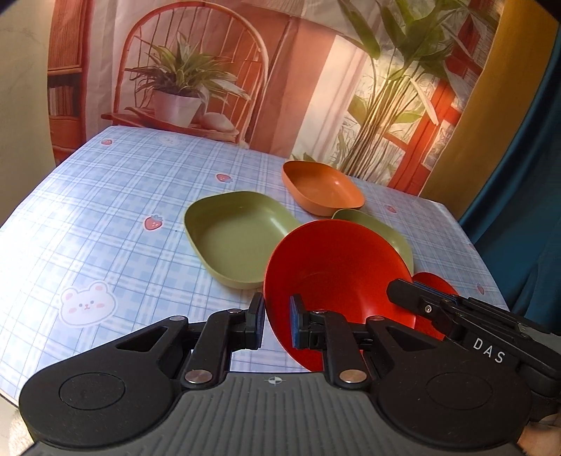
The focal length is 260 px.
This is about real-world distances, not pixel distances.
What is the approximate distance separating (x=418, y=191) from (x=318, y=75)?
0.415 meters

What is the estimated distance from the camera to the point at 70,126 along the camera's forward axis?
1.951ft

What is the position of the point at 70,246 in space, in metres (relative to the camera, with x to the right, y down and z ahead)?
(-0.251, 0.015, 0.248)

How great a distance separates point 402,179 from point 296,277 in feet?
2.022

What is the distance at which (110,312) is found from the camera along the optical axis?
0.217m

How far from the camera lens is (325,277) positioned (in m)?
0.175

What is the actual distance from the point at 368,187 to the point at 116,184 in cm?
51.2

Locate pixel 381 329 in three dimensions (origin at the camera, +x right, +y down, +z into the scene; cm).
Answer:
(3.6, 3.3, 8.3)

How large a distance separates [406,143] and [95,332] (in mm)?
721

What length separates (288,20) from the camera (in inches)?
16.84

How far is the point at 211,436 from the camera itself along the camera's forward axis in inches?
1.53

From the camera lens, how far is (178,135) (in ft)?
1.721

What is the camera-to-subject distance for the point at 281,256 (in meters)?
0.155

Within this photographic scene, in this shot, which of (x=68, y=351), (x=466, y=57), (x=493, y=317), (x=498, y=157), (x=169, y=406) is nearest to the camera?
(x=169, y=406)

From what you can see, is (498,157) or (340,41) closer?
(340,41)

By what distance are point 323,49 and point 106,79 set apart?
1.870 feet

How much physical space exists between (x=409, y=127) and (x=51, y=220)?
0.750 m

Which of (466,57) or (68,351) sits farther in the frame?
(466,57)

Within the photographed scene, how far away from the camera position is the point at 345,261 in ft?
0.580

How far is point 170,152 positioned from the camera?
0.456 m

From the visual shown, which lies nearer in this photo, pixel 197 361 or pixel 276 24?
pixel 197 361

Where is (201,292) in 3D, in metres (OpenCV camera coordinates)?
(-0.080, 0.062, 0.268)

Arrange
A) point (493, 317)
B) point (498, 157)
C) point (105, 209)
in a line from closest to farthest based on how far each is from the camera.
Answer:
point (493, 317) → point (105, 209) → point (498, 157)
